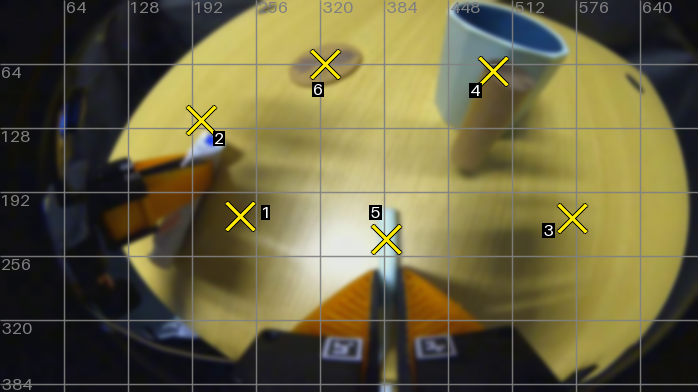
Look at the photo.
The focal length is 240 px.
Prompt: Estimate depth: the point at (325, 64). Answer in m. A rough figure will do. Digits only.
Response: 0.23

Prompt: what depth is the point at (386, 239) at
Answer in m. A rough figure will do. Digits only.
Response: 0.15

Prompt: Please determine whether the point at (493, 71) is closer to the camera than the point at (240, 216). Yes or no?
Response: Yes.

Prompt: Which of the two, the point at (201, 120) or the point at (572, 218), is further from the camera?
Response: point at (201, 120)

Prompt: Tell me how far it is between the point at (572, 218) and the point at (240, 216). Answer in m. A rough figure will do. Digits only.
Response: 0.30

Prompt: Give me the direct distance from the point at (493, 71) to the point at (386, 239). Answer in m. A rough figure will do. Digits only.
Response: 0.13

